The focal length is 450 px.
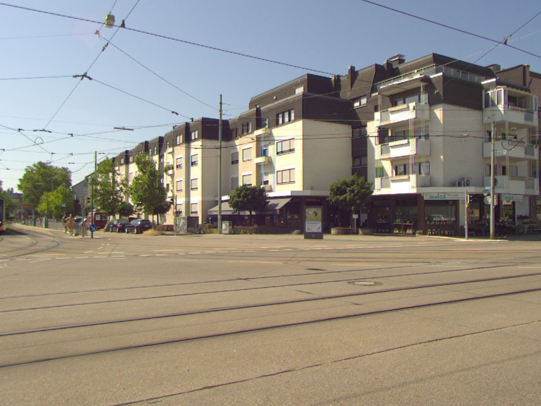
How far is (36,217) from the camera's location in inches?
2566

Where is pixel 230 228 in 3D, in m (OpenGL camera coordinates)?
(-3.62, -2.21, -39.99)

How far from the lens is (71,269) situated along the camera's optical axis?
460 inches

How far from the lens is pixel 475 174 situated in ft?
129

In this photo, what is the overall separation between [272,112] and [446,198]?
17726 mm

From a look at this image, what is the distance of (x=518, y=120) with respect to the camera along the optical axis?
40.4 m

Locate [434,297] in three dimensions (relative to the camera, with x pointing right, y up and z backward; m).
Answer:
(3.02, -1.67, -8.64)

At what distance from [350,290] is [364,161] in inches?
1386

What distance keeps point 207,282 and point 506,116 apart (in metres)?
36.6

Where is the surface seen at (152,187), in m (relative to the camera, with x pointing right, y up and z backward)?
(-11.32, 1.46, -42.27)

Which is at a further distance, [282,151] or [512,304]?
[282,151]

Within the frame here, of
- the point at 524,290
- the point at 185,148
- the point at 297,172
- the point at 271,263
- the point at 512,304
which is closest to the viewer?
the point at 512,304

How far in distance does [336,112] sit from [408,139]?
9.16m

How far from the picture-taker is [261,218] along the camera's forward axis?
47.3 metres

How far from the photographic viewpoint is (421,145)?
37.1m

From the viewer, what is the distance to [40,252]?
17.2m

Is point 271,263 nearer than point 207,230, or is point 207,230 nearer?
point 271,263

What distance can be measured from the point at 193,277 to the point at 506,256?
464 inches

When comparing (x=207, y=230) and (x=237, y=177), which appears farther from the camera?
(x=237, y=177)

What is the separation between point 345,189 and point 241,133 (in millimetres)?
16182

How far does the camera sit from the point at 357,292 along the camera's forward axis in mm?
8911

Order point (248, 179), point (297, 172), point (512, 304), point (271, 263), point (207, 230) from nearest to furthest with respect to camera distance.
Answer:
point (512, 304) < point (271, 263) < point (207, 230) < point (297, 172) < point (248, 179)

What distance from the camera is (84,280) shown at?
989 centimetres
